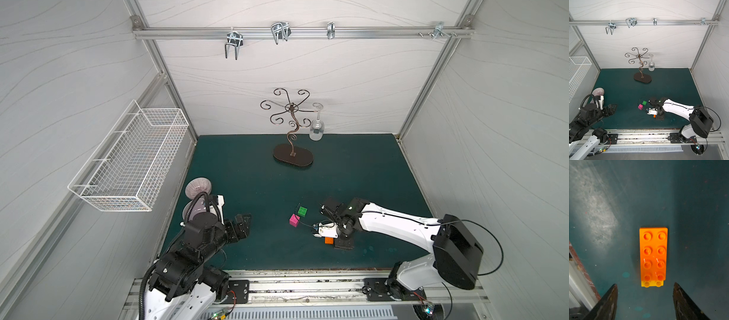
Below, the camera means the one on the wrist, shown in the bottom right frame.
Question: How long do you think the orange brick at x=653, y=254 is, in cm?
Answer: 7.3

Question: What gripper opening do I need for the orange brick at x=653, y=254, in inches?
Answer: 1.3

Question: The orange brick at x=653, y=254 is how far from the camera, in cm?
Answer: 11.0

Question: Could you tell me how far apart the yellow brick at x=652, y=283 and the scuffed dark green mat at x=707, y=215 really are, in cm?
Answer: 10.6

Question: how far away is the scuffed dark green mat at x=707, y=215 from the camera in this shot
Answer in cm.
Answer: 10.8

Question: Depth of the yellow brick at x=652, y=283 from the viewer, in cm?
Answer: 12.0

